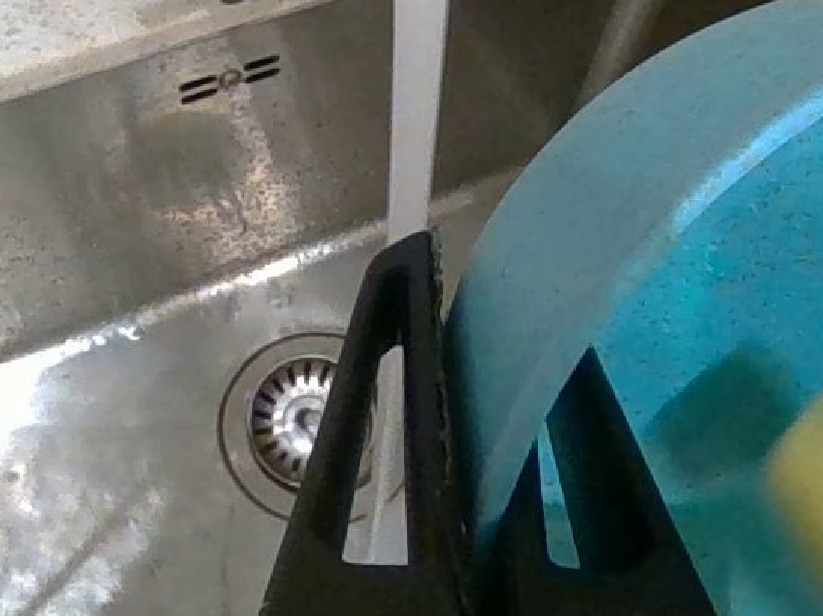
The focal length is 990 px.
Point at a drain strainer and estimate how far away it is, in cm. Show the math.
Pixel: (281, 386)
Opposite edges: (247, 494), (295, 335)
Span in pixels = √((295 - 247)² + (494 - 335)²) = 166 px
True span ≈ 9.7 cm
Distance from the camera = focal length · true span / span in pixels = 990 · 9.7 / 166 = 57.8 cm
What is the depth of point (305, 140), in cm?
50.3
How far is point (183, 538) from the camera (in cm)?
53.0
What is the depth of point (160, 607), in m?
0.512
